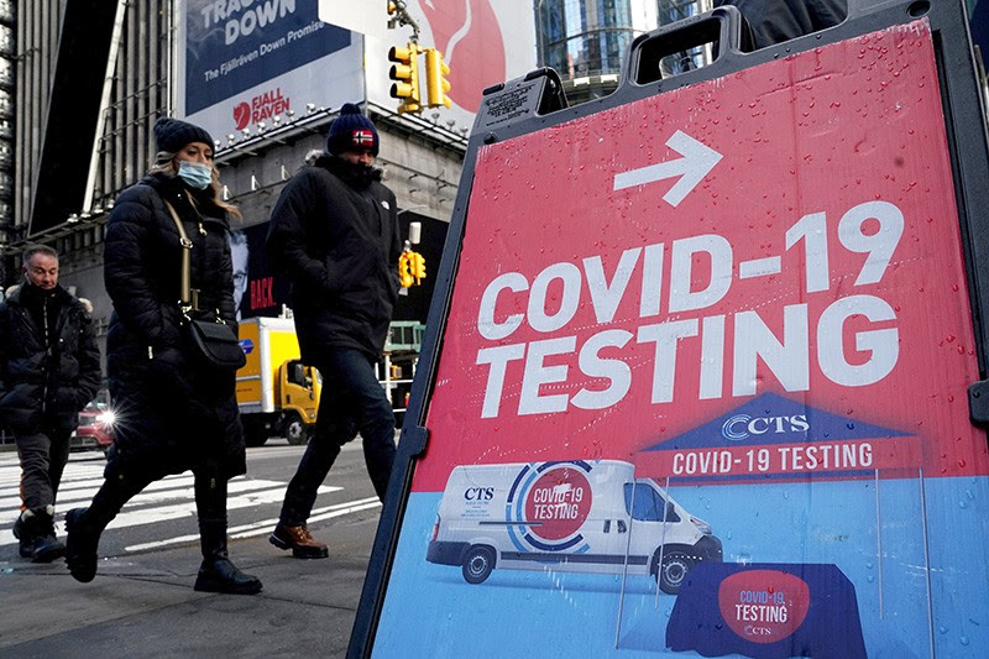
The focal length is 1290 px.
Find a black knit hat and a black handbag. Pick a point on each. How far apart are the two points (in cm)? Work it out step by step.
Black knit hat: at (178, 135), depth ≈ 485.3 cm
Black handbag: at (204, 331), depth ≈ 465.0 cm
Offset across the image ≈ 75.1 cm
Depth offset = 485.3 − 465.0 = 20.3 cm
Distance = √(offset across the image² + depth offset²) = √(75.1² + 20.3²) = 77.8 cm
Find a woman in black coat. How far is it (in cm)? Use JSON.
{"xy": [166, 360], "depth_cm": 458.2}
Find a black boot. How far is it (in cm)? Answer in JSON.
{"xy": [220, 564], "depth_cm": 460.7}
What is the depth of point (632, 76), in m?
3.38
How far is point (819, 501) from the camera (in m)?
2.83
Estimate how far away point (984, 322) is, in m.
2.80
